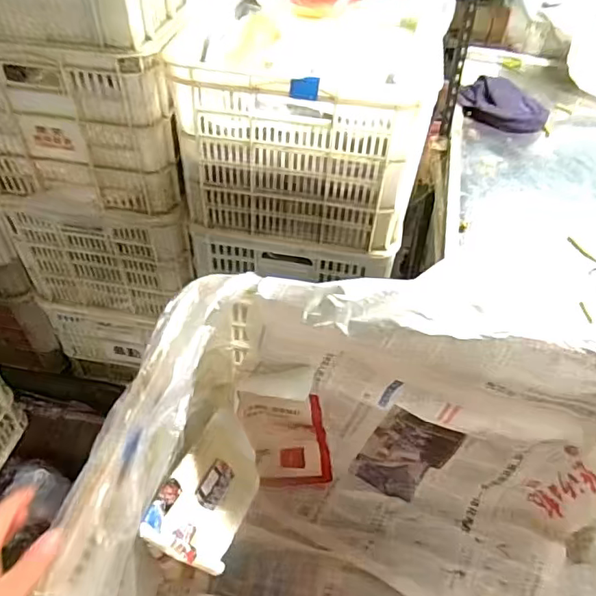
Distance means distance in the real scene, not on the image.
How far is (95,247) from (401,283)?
0.732 metres

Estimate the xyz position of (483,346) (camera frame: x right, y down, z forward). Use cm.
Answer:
(21.2, 5.5, 60.1)

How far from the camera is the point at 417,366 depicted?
25.22 inches

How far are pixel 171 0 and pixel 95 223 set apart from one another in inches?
17.33

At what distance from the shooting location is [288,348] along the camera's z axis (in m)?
0.697

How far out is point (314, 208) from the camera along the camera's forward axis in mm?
929

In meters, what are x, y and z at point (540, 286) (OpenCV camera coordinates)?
(0.388, -0.018, 0.845)

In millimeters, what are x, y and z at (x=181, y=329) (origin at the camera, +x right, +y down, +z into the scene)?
(-134, 37, 598)

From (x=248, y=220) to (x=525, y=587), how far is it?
712 mm

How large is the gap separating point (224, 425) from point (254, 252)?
40.8cm

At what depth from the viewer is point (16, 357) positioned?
1.423 m

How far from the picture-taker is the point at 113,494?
1.685 feet

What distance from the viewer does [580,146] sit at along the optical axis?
1176 mm

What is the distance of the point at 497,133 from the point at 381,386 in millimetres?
775

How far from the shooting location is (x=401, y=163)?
842 millimetres

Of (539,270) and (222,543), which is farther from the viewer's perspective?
(539,270)

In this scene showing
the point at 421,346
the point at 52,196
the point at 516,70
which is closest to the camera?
the point at 421,346

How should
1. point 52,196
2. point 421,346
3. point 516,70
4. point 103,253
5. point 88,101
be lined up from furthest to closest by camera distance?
1. point 516,70
2. point 103,253
3. point 52,196
4. point 88,101
5. point 421,346

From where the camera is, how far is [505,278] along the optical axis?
85.2 centimetres

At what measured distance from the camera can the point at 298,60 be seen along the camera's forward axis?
0.900 metres

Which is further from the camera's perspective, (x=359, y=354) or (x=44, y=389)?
(x=44, y=389)

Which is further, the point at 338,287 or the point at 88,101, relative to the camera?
the point at 88,101

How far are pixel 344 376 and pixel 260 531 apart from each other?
26.2 centimetres
